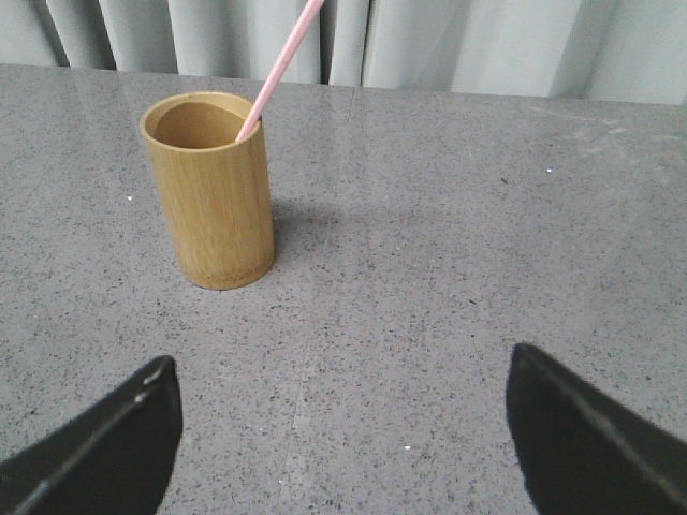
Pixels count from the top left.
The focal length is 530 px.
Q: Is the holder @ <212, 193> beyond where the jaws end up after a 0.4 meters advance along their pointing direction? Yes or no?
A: No
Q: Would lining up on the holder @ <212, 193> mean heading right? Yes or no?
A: No
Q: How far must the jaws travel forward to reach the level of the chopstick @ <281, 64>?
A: 25.2 centimeters
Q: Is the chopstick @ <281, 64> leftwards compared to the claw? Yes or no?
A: Yes
